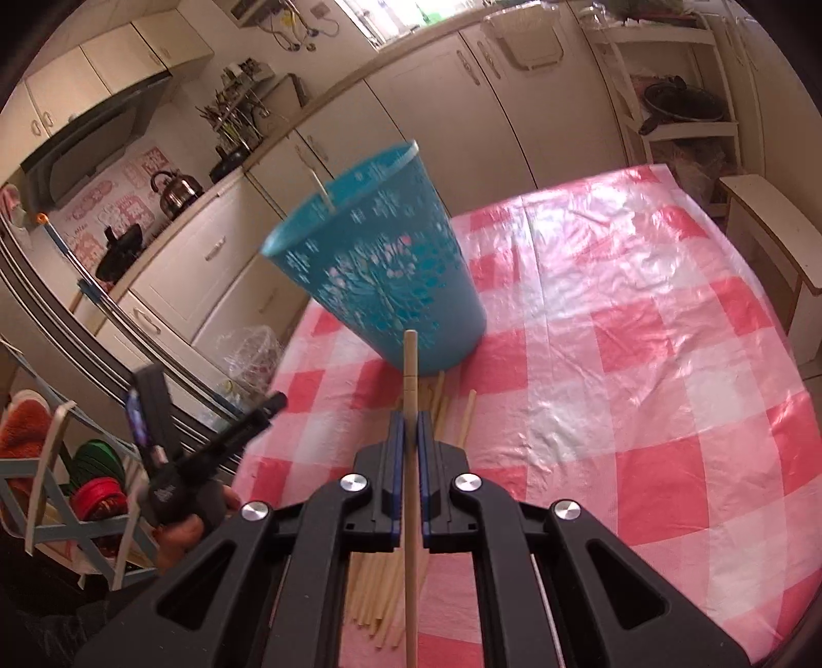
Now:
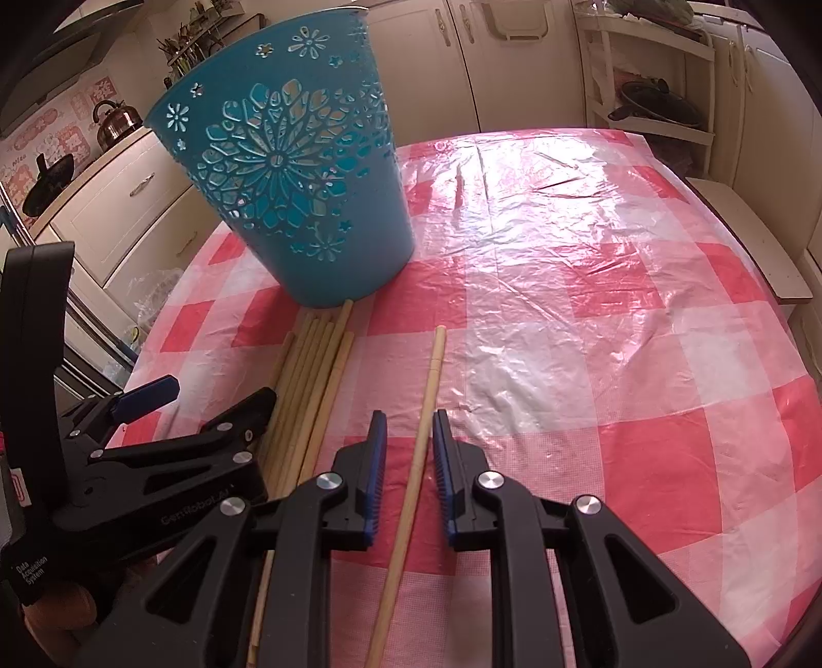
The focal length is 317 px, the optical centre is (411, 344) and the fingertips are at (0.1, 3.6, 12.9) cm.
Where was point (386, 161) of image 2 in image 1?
[457, 270]
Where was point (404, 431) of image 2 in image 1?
[488, 464]
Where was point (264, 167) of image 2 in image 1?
[374, 296]
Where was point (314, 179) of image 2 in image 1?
[409, 297]
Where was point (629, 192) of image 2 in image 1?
[653, 243]
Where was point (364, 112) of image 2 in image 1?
[436, 242]
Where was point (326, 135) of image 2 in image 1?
[412, 265]
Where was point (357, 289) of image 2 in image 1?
[447, 361]
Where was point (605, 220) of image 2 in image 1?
[632, 279]
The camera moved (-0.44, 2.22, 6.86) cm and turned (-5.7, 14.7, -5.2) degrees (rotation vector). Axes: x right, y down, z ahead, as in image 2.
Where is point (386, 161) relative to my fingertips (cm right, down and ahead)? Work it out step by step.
In image 1: (457, 270)
Lens distortion: too large to triangulate
Estimated depth ≈ 14.5 cm
Right of the camera ≈ -1.3 cm
Down from the camera ≈ -9.5 cm
Offset = (right, down, depth) - fingertips = (-1.3, -9.5, 14.5) - (0.1, 3.6, 12.9) = (-1.4, -13.1, 1.6) cm
Would the fingertips close on that exact spot? no
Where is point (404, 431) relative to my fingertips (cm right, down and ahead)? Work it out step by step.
In image 1: (488, 464)
Lens distortion: small
With the camera's turn undone = (488, 464) rotated by (5.7, -14.7, 5.2) degrees = (395, 429)
Parallax in x = 395 - 404 = -9 px, too small to triangulate
Estimated depth ≈ 13.3 cm
Right of the camera = (x - centre x) * depth / focal length = (404 - 411) * 13.3 / 317 = -0.3 cm
Down from the camera = (y - centre y) * depth / focal length = (431 - 344) * 13.3 / 317 = 3.7 cm
Offset = (right, down, depth) - fingertips = (-0.3, 3.7, 13.3) - (0.1, 3.6, 12.9) = (-0.4, 0.1, 0.4) cm
Would the fingertips close on that exact spot? yes
